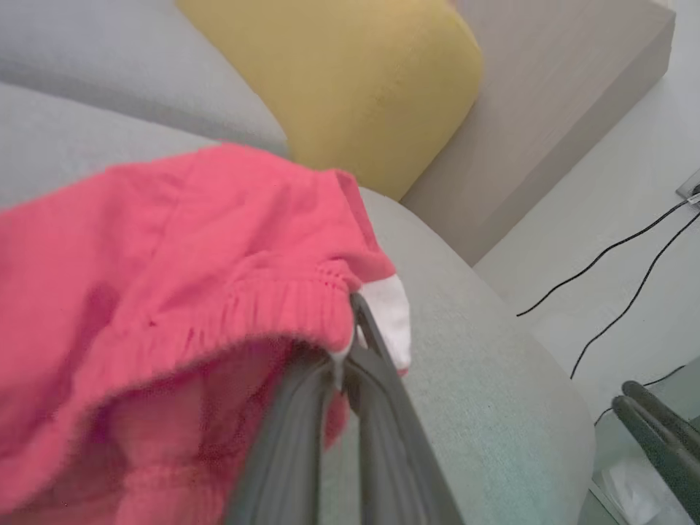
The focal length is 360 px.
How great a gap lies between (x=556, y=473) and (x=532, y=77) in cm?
75.1

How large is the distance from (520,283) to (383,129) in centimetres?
54.5

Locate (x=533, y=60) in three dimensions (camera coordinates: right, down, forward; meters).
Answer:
(0.380, -0.418, 0.750)

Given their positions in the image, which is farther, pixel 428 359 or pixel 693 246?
pixel 693 246

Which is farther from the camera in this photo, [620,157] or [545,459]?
[620,157]

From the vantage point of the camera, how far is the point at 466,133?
32.61 inches

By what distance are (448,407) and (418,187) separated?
0.696 meters

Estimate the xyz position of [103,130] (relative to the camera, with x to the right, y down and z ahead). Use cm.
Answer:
(-19.1, -10.3, 26.9)

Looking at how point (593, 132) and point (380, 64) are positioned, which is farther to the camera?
point (593, 132)

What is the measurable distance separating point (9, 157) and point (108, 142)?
81 millimetres

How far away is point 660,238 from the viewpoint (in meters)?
0.774

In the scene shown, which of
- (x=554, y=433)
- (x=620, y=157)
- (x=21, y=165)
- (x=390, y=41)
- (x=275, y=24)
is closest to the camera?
(x=21, y=165)

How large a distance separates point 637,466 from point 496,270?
1.671 feet

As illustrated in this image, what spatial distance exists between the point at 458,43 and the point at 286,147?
1.201 feet

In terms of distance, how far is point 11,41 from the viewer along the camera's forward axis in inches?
13.73

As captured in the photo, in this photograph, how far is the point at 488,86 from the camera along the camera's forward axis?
2.623 feet

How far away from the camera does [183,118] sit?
498 millimetres

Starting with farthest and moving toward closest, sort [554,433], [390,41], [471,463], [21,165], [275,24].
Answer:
[275,24], [390,41], [554,433], [471,463], [21,165]

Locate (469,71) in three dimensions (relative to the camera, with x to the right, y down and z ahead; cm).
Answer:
(24.1, -38.3, 72.8)

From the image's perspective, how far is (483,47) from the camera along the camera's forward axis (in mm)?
802

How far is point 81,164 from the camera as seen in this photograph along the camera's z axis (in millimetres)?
215

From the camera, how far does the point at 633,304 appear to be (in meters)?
0.798

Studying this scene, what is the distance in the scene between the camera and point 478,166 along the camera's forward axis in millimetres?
813
